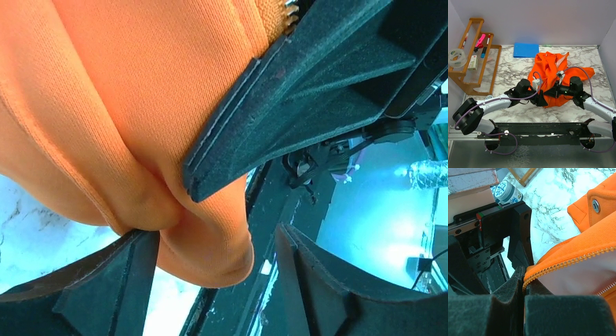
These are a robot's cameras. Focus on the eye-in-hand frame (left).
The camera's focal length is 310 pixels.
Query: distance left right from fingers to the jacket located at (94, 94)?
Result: 2.8 cm to the left
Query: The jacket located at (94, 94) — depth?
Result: approximately 7.7 cm
